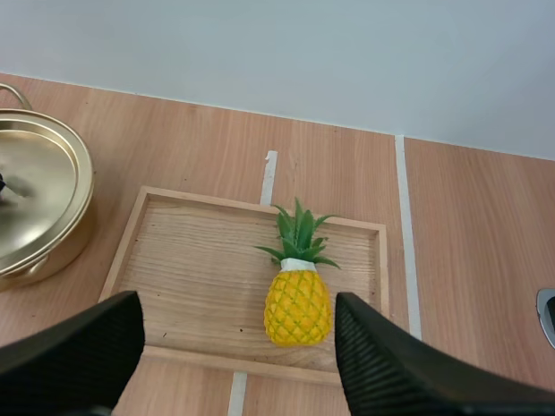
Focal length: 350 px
Would pixel 390,288 be more than 86 centimetres from the camera in this shot? Write 1 for yes and 0 for no. 0
Looking at this photo, what's the depth of the pineapple seen at 298,307? Roughly is fine. 27 centimetres
what is distance of pixel 287,54 to the camera
Roughly is fine. 38 centimetres
For this image, determine the depth of pixel 459,114. Roughly is fine. 42 centimetres
